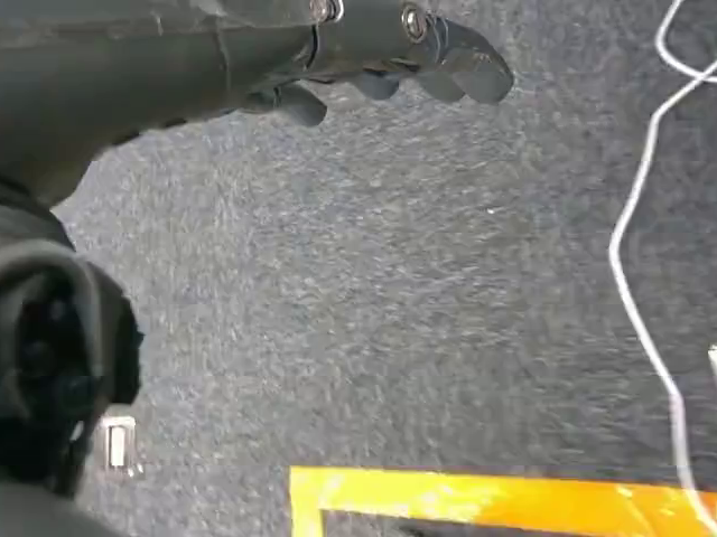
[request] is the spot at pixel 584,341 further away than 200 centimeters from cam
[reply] No.
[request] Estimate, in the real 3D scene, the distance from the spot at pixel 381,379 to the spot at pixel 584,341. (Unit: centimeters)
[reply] 33.5 centimeters.
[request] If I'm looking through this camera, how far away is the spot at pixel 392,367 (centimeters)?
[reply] 81.7 centimeters.
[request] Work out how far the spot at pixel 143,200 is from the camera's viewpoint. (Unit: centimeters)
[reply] 121.0 centimeters.
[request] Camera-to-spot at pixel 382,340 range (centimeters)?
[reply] 83.6 centimeters.
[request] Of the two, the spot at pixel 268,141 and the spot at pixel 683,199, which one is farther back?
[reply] The spot at pixel 268,141.
